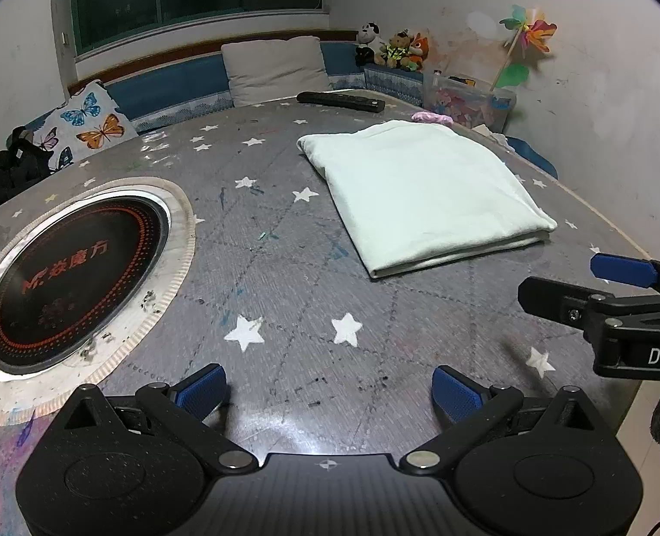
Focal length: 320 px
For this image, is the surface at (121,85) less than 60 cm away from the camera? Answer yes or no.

no

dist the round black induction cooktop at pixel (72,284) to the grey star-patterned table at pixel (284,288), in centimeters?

approx. 19.5 cm

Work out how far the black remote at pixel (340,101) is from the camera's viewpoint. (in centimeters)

approx. 52.2 cm

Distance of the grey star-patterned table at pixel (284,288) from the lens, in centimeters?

approx. 20.6 cm

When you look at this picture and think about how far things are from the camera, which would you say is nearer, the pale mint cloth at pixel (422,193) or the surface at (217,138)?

the pale mint cloth at pixel (422,193)

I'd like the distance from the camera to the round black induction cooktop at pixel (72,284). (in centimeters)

approx. 21.3 cm

